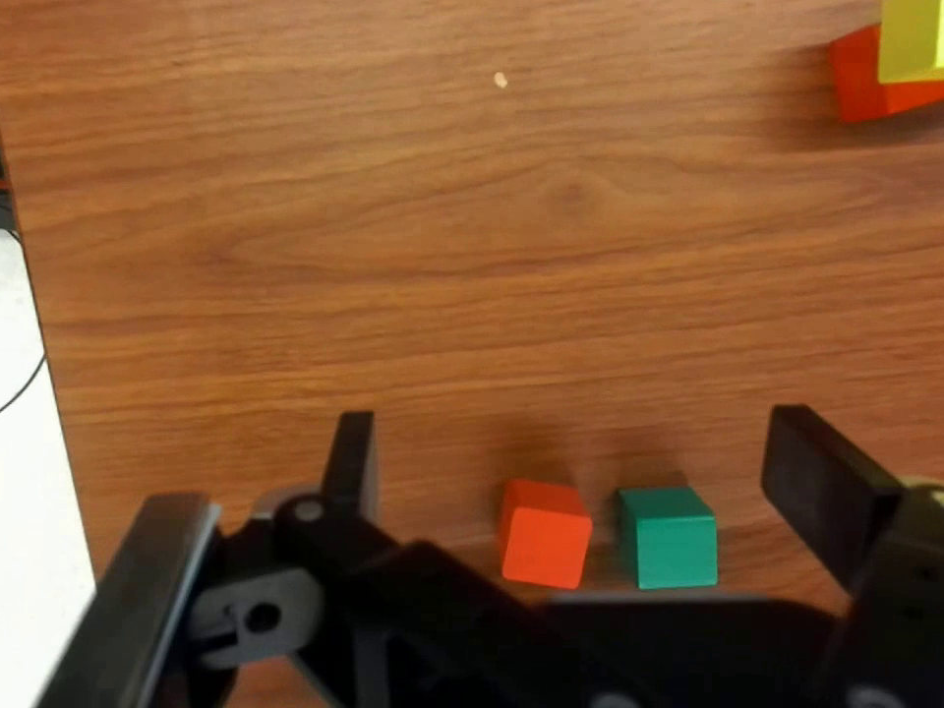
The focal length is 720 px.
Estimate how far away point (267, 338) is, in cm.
28.4
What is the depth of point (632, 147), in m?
0.271
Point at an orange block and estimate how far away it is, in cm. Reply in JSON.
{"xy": [547, 547], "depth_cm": 26.5}
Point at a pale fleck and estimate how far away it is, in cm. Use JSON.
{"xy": [500, 80], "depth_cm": 26.7}
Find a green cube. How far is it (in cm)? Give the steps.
Position in the image: (677, 552)
Endpoints: (618, 540), (717, 535)
Size in the image = √((717 - 618)² + (540 - 535)²) = 99 px
Physical size ≈ 3.7 cm
Distance = focal length × physical size / size in the image = 720 × 3.7 / 99 = 26.9 cm
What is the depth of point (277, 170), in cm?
27.3
